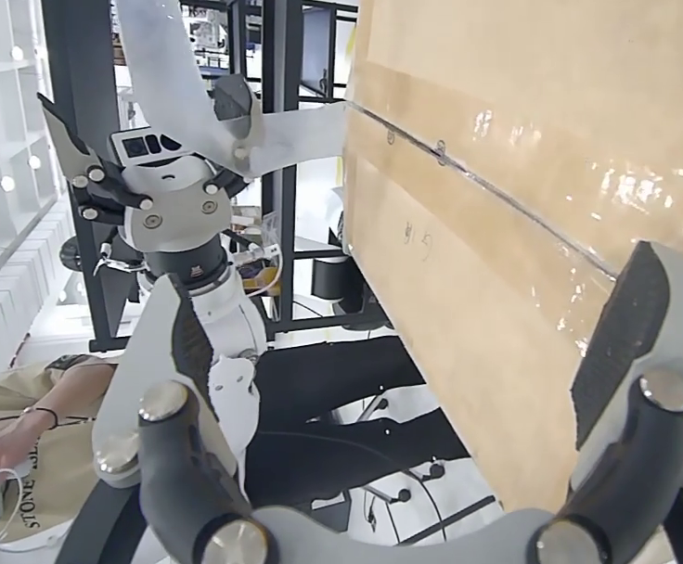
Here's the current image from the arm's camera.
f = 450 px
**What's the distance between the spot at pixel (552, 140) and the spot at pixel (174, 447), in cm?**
12.4 centimetres.

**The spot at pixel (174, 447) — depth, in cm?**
7.8 centimetres.

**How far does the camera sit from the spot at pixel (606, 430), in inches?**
2.7 inches.

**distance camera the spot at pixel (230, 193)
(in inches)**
13.8 inches.

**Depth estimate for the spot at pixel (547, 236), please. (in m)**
0.136 metres.

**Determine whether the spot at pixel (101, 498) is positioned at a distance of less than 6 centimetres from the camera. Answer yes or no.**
No.

